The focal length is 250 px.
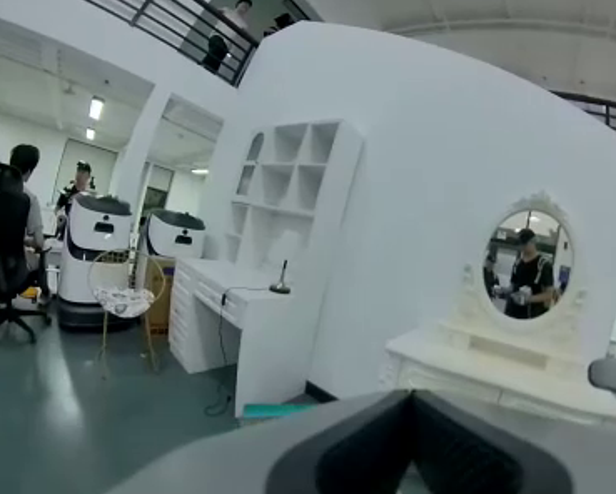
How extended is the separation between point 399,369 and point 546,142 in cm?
136.9

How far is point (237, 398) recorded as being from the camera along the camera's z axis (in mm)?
1290

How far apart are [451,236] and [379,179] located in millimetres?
601

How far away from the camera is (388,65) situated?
1657 millimetres

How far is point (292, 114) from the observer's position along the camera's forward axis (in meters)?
2.264

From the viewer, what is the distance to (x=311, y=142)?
1704 millimetres

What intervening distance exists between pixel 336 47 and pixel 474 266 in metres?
2.327

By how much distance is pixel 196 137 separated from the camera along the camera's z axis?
417.9 cm

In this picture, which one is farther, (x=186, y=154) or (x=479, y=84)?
(x=186, y=154)

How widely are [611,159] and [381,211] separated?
1345 mm

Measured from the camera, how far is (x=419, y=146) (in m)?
1.377

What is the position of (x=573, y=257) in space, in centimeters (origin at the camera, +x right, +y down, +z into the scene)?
(118.2, 2.9, 72.5)

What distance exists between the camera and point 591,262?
657 millimetres

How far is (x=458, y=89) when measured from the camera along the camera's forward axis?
125.6cm

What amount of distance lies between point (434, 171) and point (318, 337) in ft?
4.290

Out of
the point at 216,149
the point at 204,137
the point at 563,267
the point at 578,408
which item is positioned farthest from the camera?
the point at 204,137

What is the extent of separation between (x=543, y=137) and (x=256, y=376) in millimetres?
2053

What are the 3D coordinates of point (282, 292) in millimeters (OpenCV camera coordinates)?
(-152, 267, 1525)

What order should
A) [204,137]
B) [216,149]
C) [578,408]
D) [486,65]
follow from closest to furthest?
[578,408] → [486,65] → [216,149] → [204,137]

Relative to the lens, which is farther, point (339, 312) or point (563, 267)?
point (339, 312)

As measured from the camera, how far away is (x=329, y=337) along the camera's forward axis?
161.3 centimetres

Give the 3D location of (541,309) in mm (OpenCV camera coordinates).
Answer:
(1056, 291, 805)
